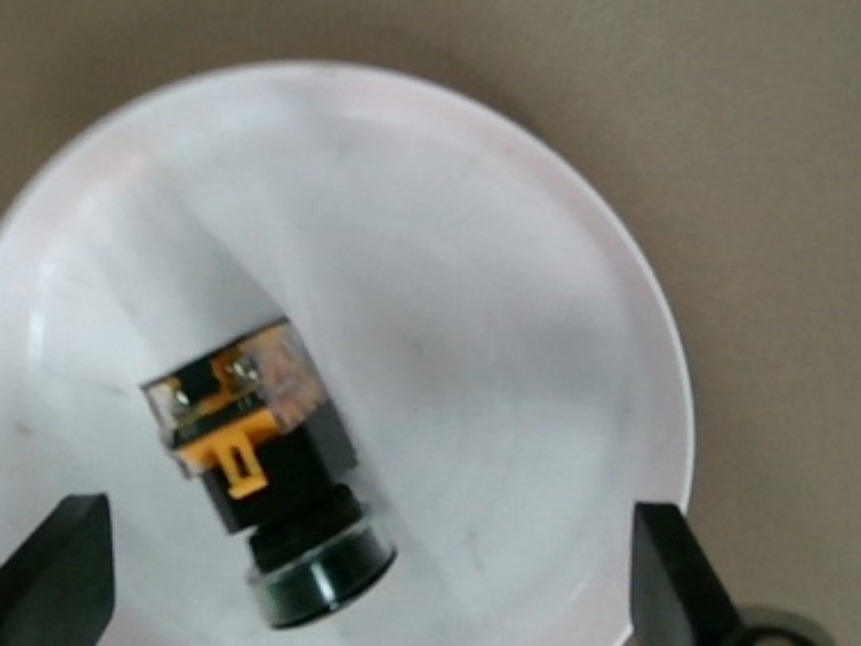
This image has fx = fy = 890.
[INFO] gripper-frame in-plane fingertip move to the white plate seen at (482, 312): 2.3 cm to the right; 2.3 cm up
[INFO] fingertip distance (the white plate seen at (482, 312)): 7.4 cm
